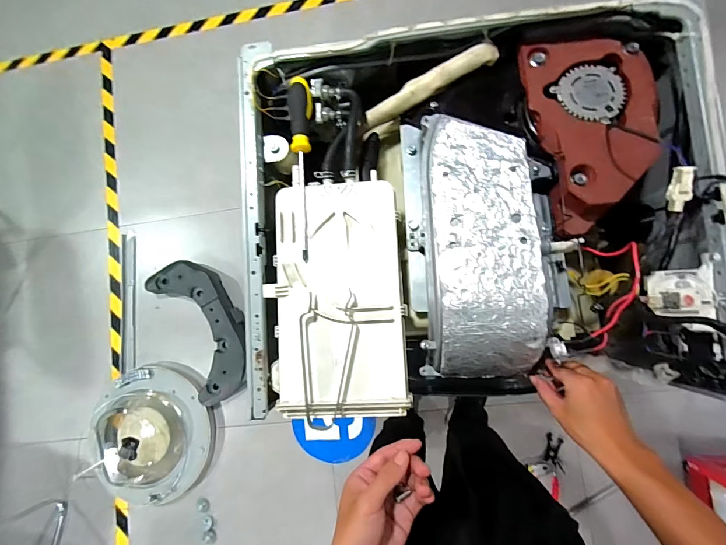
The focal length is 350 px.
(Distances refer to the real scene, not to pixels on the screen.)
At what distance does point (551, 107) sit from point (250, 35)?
110.7 cm

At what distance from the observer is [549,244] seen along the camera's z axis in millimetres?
413

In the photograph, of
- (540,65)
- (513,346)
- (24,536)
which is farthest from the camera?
(24,536)

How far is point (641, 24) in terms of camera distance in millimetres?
420

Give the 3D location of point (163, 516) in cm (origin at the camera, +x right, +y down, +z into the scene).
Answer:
(-60.9, 74.5, 106.6)

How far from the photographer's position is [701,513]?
29.4 cm

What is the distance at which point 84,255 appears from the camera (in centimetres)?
112.8

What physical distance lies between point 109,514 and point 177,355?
1.596 feet

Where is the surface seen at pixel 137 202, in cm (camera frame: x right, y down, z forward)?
(-77.0, -23.8, 119.4)

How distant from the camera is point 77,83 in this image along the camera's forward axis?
1115mm

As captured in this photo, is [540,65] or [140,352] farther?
[140,352]

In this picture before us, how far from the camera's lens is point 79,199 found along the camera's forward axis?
44.69 inches

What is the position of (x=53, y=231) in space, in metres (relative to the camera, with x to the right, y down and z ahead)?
(-0.980, -0.130, 1.105)

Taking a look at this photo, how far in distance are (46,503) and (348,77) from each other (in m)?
1.420

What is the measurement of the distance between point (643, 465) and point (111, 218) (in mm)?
1433

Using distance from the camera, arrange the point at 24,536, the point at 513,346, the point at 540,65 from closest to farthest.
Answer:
the point at 513,346, the point at 540,65, the point at 24,536

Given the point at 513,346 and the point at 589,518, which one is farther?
the point at 589,518

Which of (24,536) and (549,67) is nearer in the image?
(549,67)

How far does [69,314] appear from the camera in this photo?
3.581ft

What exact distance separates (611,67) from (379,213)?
1.124 feet

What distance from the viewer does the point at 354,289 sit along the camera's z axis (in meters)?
0.442

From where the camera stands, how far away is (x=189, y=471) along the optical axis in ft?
3.564

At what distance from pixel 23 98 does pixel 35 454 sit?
108.1cm
